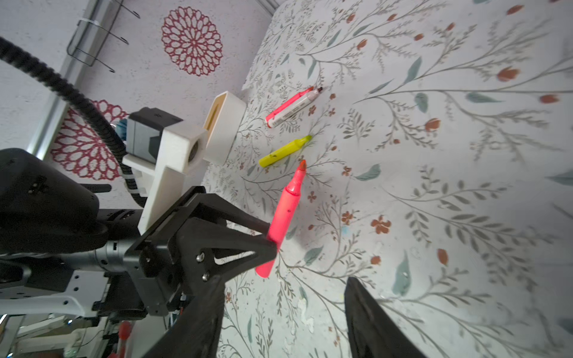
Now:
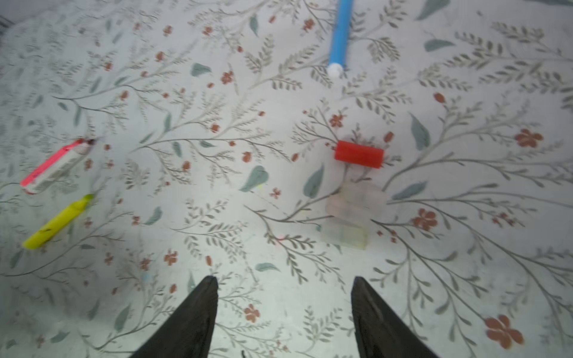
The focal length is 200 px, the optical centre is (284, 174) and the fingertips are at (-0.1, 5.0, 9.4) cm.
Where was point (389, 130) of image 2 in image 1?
out of view
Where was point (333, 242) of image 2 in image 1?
out of view
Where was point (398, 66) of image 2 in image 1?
out of view
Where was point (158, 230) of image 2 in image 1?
[370, 189]
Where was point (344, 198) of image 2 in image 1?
out of view
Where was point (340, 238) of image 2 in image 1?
out of view
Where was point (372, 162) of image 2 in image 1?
out of view
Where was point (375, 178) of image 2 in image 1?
out of view
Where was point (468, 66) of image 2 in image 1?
out of view
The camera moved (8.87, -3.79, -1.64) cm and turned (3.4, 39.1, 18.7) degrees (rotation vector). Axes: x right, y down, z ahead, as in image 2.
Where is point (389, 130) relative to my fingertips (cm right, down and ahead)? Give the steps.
In image 1: out of view, so can't triangulate
Estimated depth ≈ 17.5 cm
Right of the camera ≈ 9.1 cm
Down from the camera ≈ -3.5 cm
From the fingertips = (right, down, depth) - fingertips = (9.1, -3.5, 17.5) - (-0.1, 5.0, 9.4) = (9.2, -8.5, 8.1) cm
Would closing now pinch that exact spot? no
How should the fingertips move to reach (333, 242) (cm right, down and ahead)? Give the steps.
In image 1: out of view, so can't triangulate
Estimated depth ≈ 16.5 cm
Right of the camera ≈ 4.0 cm
Down from the camera ≈ 5.3 cm
From the fingertips = (right, down, depth) - fingertips = (4.0, 5.3, 16.5) - (-0.1, 5.0, 9.4) = (4.1, 0.3, 7.1) cm
Would closing now pinch that exact spot? no
